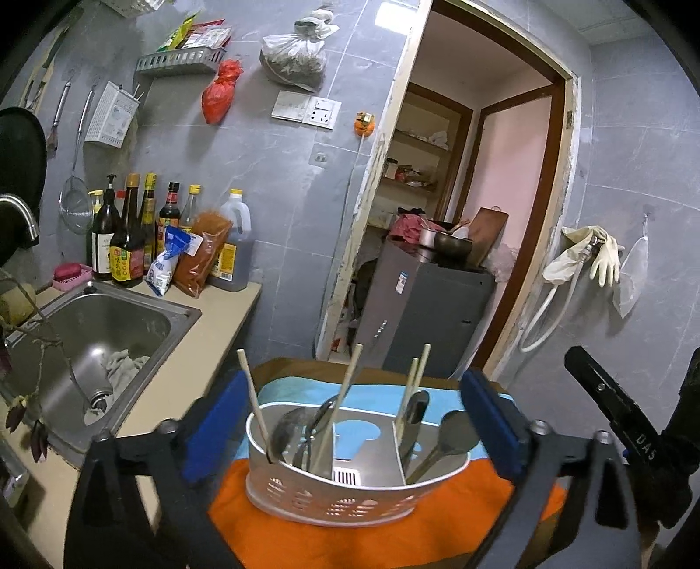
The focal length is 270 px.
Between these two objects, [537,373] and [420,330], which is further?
[420,330]

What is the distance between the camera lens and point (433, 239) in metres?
1.455

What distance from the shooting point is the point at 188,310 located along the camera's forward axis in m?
0.493

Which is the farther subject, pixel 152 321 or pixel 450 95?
pixel 450 95

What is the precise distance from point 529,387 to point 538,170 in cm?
106.6

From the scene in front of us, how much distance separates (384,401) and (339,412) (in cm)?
19.6

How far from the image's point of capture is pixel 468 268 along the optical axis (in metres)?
1.292

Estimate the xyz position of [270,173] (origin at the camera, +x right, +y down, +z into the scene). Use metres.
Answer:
(-0.216, -0.324, 0.638)

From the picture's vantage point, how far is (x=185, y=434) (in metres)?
0.060

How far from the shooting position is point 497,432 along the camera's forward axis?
2.91 inches

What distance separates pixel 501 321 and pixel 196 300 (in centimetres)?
108.9

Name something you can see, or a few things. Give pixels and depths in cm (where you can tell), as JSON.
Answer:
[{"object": "steel sink", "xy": [100, 346]}, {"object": "white plastic utensil caddy", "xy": [332, 499], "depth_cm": 16.6}, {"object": "grey cabinet", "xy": [419, 315], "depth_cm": 126.0}, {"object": "counter", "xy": [205, 337], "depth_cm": 44.1}]

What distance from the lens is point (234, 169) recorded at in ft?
2.031

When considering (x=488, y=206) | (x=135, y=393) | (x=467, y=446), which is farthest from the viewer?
(x=488, y=206)

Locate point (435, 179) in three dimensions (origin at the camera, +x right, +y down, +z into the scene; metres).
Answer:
(0.685, -0.941, 1.971)

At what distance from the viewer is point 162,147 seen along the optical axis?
1.809 ft

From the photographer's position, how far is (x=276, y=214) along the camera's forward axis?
0.683m

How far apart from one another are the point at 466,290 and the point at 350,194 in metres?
0.845
